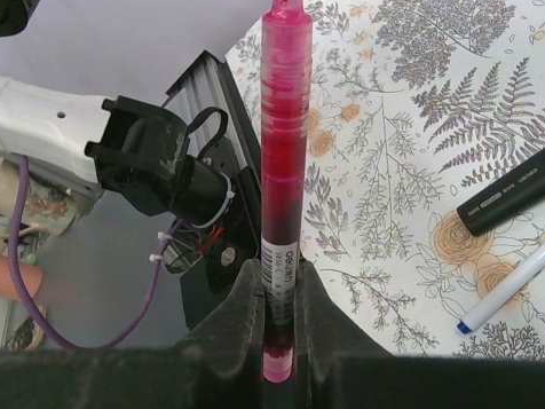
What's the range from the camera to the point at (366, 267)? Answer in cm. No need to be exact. Maybe 33 cm.
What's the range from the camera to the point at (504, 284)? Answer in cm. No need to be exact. Maybe 25 cm.
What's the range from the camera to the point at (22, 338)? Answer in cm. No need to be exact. Maybe 69 cm.
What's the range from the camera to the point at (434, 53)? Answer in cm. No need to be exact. Maybe 38 cm.
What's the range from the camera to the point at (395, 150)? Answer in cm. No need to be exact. Maybe 36 cm.
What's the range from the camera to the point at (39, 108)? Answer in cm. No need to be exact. Maybe 38 cm.
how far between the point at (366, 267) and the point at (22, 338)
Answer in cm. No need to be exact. Best guess: 60 cm.
